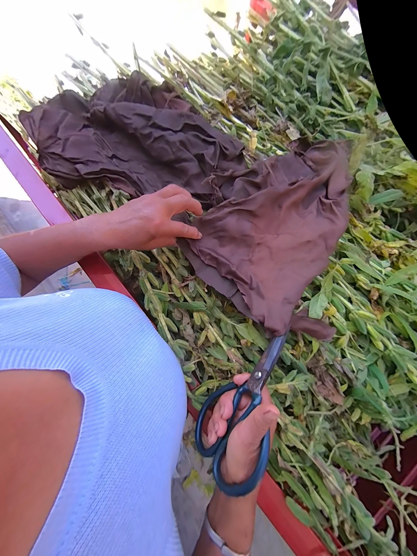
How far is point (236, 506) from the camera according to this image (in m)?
0.199

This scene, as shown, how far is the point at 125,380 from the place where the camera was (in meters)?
0.211

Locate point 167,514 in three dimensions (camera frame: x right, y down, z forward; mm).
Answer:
(-42, 244, 195)

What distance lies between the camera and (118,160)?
38.5cm

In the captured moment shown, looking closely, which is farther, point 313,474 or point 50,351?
point 313,474

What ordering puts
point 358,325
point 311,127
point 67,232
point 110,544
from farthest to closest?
point 311,127 → point 358,325 → point 67,232 → point 110,544

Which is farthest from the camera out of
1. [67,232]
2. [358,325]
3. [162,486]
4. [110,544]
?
[358,325]

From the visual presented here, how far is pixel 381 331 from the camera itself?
0.301m

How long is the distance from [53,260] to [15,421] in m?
0.229

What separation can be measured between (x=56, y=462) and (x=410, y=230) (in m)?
0.741

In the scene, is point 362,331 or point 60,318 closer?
point 60,318

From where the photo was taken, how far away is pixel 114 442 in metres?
0.173

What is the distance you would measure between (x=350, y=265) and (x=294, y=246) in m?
0.113

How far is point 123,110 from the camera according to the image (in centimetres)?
38.0

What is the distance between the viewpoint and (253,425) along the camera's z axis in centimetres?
20.7

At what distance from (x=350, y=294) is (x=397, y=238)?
0.678 feet

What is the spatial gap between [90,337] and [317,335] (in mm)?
309

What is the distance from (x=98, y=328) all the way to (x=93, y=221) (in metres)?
0.146

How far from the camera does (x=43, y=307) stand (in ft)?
0.710

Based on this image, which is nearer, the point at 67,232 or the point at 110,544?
the point at 110,544

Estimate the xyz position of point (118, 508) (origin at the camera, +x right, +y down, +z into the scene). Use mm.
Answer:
(-73, 187, 154)

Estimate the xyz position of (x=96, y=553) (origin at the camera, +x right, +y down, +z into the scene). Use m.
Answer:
(-0.079, 0.193, 0.133)

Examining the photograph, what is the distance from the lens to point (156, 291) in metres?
0.343
